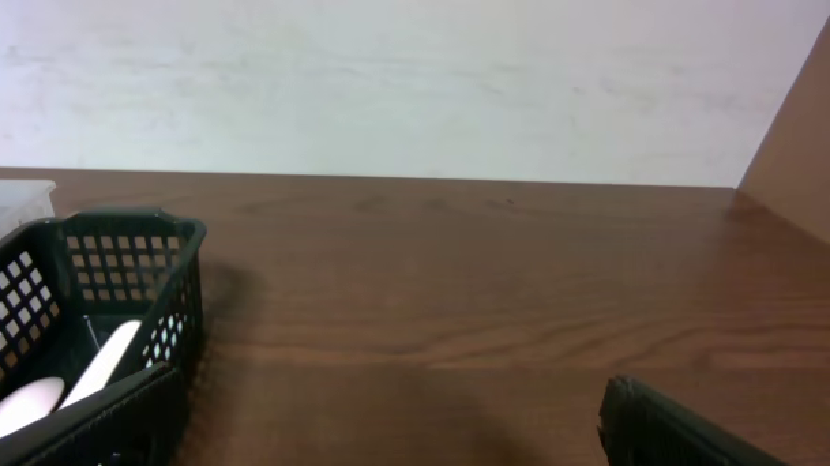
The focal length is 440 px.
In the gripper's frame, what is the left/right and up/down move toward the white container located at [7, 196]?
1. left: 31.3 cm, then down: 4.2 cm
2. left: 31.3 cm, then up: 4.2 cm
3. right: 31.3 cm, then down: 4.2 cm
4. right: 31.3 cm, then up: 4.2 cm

1

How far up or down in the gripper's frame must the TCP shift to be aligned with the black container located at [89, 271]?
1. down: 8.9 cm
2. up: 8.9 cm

1

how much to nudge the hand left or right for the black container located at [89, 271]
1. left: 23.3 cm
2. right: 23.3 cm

1

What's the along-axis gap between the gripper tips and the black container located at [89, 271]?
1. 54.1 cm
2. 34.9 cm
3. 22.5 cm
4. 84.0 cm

3

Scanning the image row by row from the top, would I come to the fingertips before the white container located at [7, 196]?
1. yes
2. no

2

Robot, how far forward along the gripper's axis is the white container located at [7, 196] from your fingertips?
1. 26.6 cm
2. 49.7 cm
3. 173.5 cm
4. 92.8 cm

1

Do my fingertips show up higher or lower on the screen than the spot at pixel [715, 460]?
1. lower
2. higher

2

